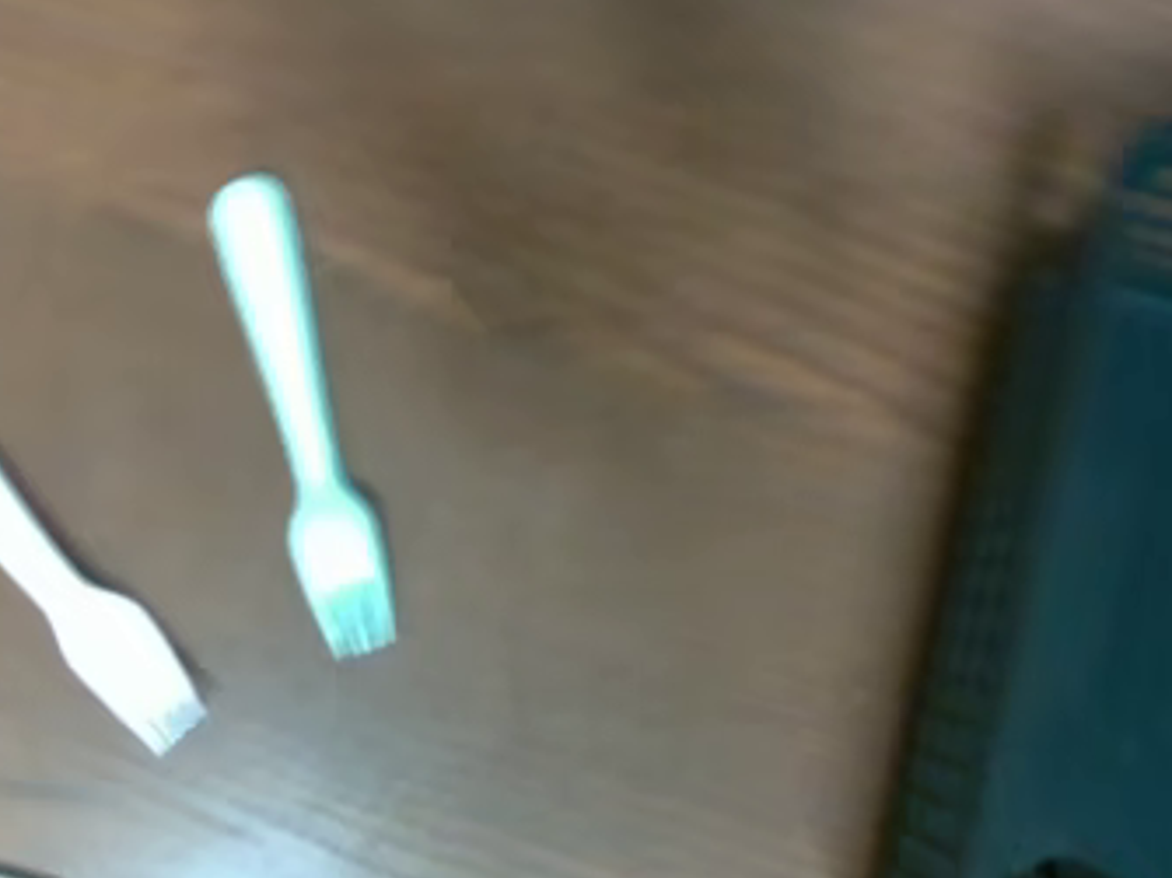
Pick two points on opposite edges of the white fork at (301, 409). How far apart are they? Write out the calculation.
Physical size: about 16.0 cm
Edges: (245, 180), (362, 652)
Size in the image = sqrt((362 - 245)^2 + (652 - 180)^2) = 486 px
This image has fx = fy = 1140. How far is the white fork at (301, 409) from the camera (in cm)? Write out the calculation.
Depth = focal length * physical size / size in the image = 1140 * 16.0 / 486 = 37.5 cm
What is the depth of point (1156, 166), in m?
0.310
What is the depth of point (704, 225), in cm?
38.2
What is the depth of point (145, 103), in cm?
37.9
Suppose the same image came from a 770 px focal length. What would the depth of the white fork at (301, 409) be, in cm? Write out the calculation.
Depth = focal length * physical size / size in the image = 770 * 16.0 / 486 = 25.3 cm
